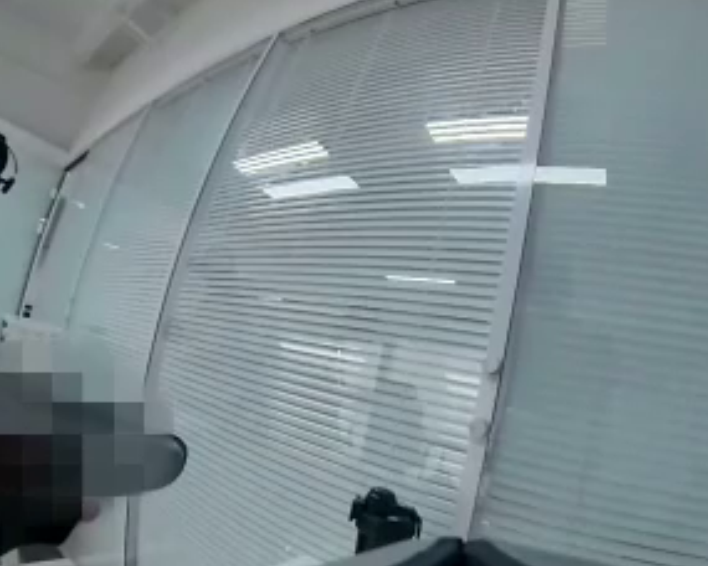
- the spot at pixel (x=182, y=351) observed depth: 109.4 centimeters
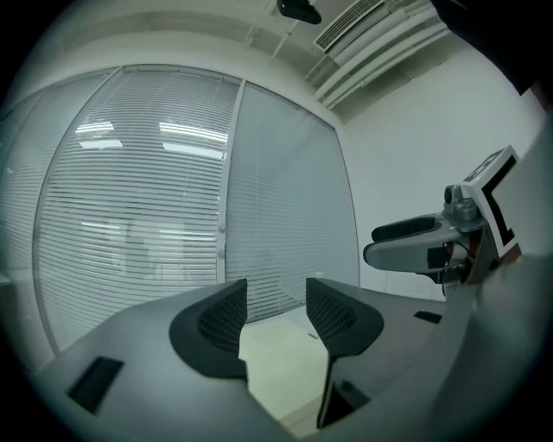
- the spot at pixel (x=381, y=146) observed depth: 102.9 centimeters
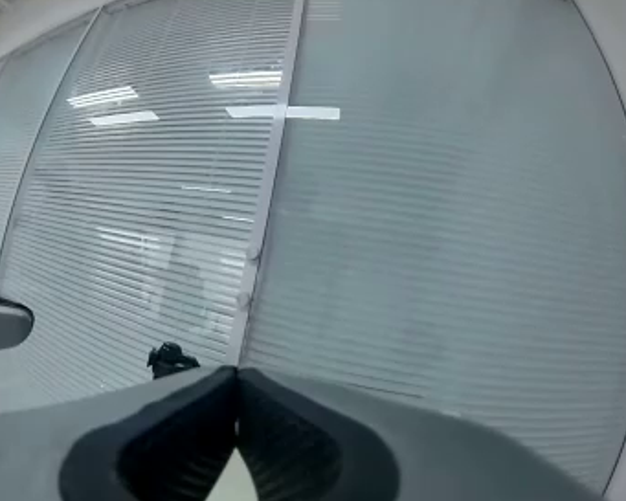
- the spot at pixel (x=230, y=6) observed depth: 78.0 centimeters
